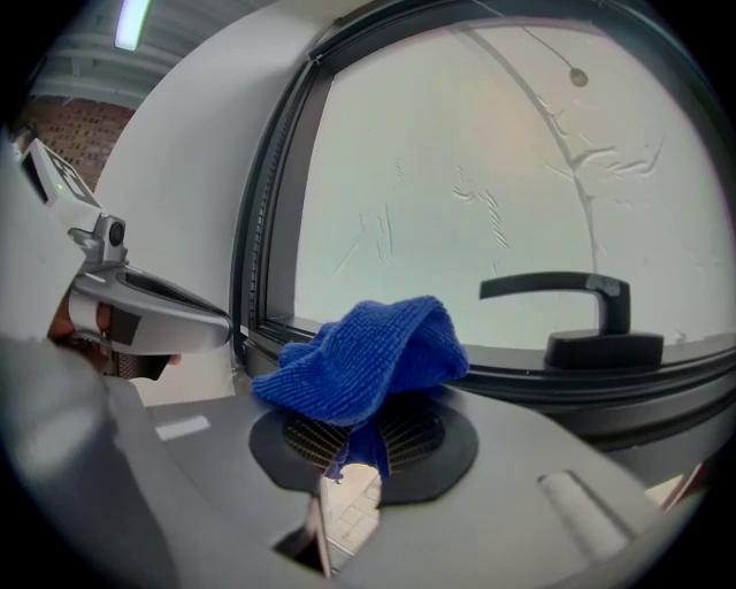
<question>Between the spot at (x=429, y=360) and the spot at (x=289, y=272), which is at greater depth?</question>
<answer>spot at (x=289, y=272)</answer>
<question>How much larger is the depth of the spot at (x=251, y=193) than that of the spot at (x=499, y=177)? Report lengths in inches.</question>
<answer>4.7</answer>
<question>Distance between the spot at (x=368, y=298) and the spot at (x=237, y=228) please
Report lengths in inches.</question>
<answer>11.0</answer>
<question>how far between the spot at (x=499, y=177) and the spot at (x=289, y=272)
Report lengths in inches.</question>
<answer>12.8</answer>
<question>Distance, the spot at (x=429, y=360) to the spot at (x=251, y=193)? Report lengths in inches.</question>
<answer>14.5</answer>
